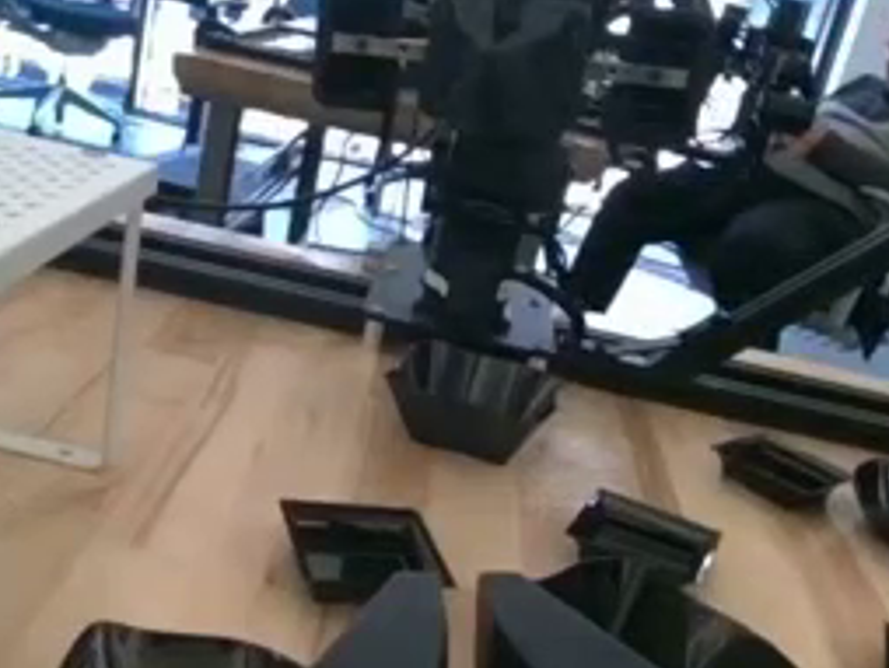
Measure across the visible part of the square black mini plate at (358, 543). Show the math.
Physical size ≈ 6.1 cm
Edge pixels: (295, 550), (439, 550)
Apparent size = 439 − 295 = 144 px
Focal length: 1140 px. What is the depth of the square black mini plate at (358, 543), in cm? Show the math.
Depth = focal length × physical size / apparent size = 1140 × 6.1 / 144 = 48.3 cm
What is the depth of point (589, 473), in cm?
61.5
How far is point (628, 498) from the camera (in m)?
0.55
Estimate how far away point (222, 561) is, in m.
0.46
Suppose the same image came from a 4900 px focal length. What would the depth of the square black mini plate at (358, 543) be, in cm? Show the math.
Depth = focal length × physical size / apparent size = 4900 × 6.1 / 144 = 207.6 cm
